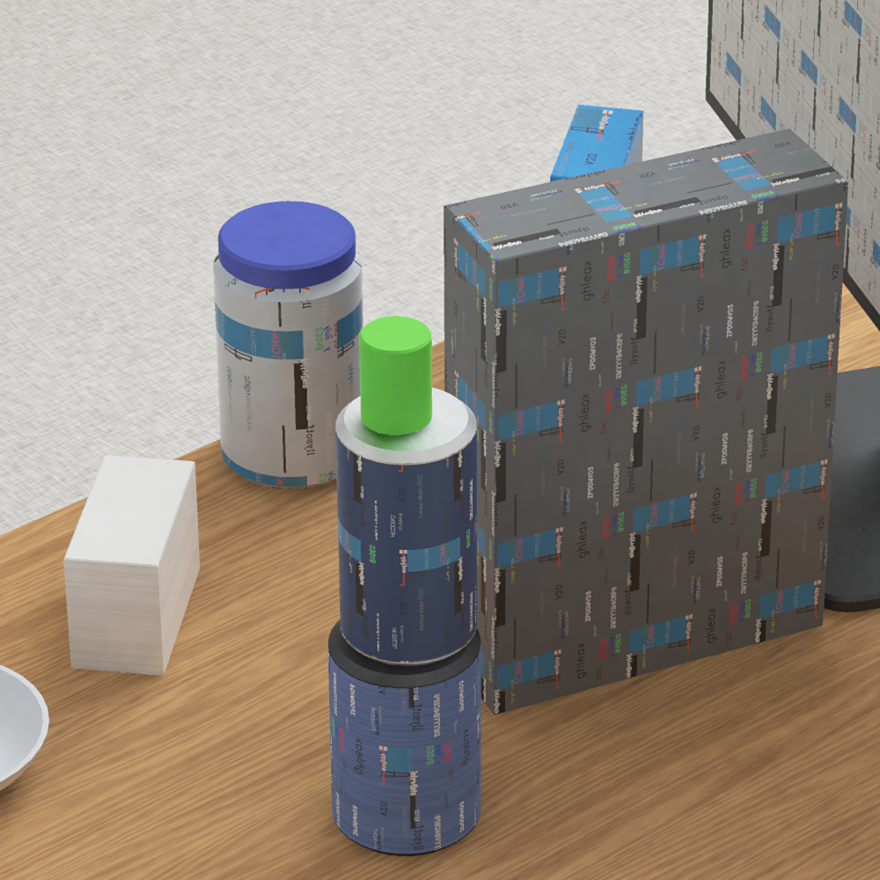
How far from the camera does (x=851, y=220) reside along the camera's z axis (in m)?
2.17

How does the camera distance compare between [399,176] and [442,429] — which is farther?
[399,176]

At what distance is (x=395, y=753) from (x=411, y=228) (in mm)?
1933

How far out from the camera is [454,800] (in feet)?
6.25

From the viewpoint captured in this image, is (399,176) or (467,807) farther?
(399,176)

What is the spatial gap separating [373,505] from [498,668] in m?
0.21

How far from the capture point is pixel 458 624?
186.0cm

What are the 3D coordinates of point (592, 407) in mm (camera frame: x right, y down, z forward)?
(76, -16, 1939)

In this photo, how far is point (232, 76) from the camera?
4.05 meters

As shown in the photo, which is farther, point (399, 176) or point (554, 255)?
point (399, 176)

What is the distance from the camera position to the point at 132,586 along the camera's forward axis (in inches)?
79.39

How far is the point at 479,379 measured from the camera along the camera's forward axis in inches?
75.76

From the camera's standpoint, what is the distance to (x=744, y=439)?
78.39 inches

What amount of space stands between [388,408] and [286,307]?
1.090 feet

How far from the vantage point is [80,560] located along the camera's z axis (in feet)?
6.60

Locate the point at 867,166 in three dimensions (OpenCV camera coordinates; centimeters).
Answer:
(23.3, -14.9, 213.3)

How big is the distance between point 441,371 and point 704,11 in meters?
1.94

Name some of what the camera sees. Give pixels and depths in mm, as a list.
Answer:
- jar (286, 340): 2134 mm
- box (132, 565): 2009 mm
